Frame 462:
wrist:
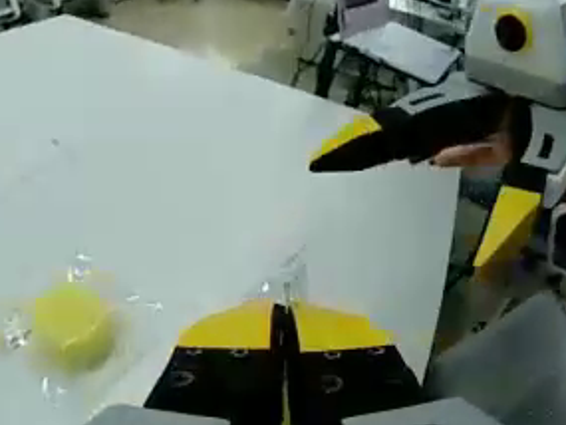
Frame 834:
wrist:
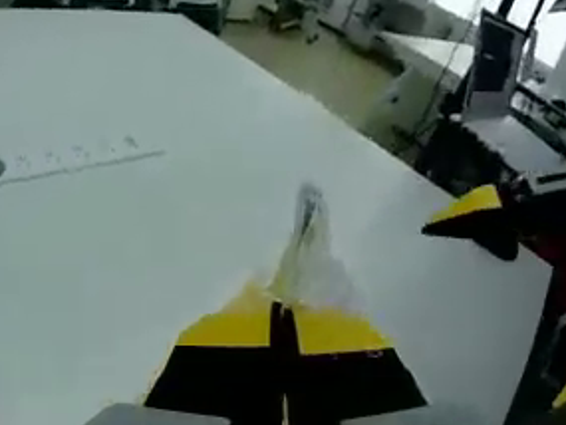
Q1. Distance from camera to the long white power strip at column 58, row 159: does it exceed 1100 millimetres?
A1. Nope.

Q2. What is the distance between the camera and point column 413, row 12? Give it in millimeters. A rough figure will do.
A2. ~4408 millimetres.

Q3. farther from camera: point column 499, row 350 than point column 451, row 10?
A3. Nope.

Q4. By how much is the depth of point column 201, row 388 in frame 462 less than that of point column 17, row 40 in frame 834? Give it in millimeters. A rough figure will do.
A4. 599 millimetres.

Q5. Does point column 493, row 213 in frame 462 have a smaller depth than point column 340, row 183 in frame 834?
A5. Yep.

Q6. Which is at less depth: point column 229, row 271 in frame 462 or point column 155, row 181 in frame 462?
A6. Point column 229, row 271 in frame 462.

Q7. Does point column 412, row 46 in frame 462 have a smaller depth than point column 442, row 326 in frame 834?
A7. Nope.

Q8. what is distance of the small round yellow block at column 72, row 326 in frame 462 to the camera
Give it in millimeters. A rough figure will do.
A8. ~351 millimetres.

